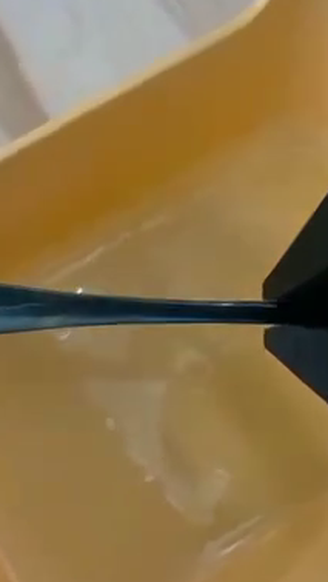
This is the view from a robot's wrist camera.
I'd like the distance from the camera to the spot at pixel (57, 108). Somewhere near 199 mm.
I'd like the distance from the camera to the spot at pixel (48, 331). Estimated at 172 mm.
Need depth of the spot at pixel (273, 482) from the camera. Depth: 150 mm.
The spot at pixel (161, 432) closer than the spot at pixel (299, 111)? Yep.
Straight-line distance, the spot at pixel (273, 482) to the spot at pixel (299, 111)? 132 mm or so.
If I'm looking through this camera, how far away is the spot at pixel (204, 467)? Roughly 154 mm.
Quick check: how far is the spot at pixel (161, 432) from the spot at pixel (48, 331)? They're about 51 mm apart.
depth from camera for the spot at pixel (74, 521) Around 152 mm.
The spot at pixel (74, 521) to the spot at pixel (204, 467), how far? They're about 44 mm apart.
